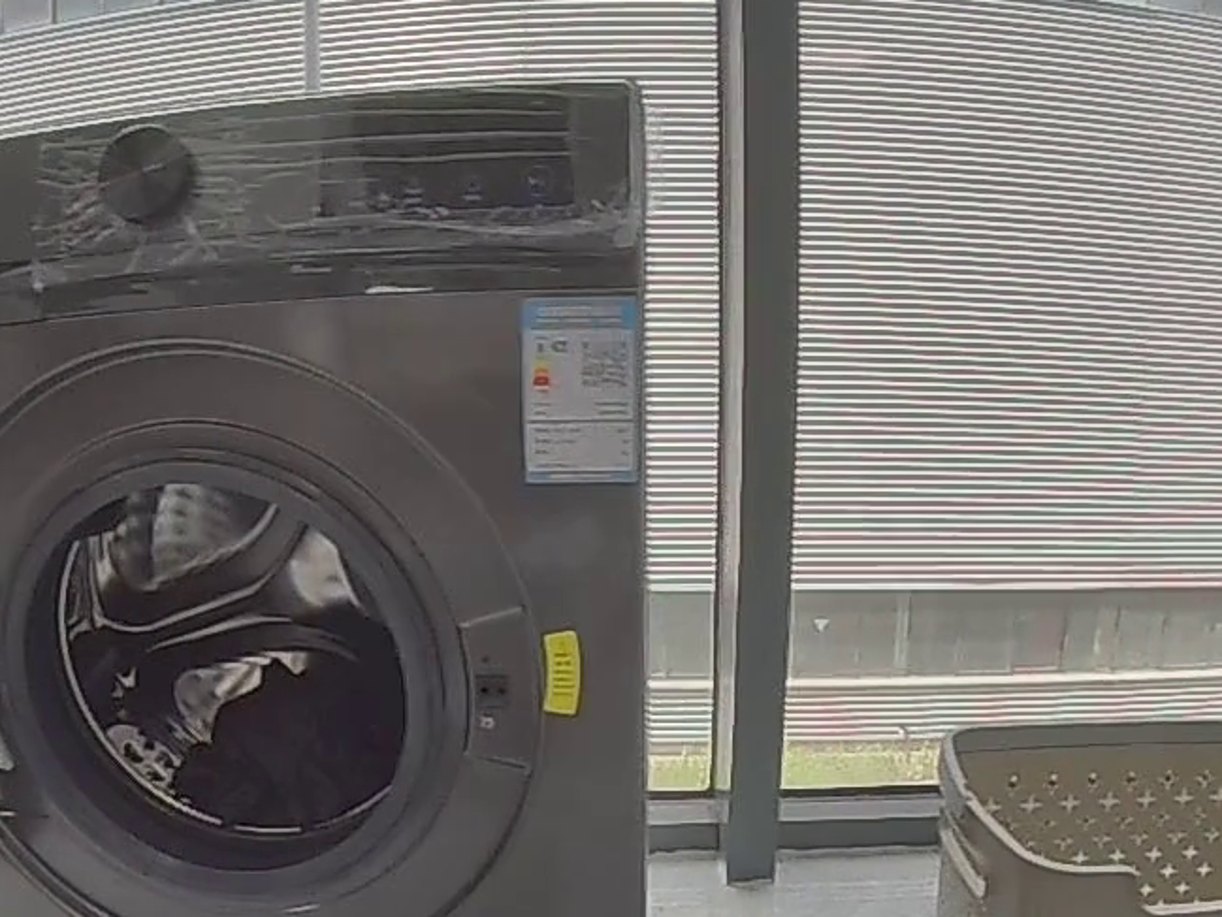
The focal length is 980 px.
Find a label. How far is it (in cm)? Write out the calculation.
Pixel: (573, 337)
Edge pixels: (580, 298), (580, 482)
Apparent size = 482 - 298 = 184 px
Actual size ≈ 10.7 cm
Distance from the camera = focal length × actual size / apparent size = 980 × 10.7 / 184 = 57.0 cm
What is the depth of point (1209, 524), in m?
1.221
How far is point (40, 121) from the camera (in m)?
1.124
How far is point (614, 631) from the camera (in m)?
0.601
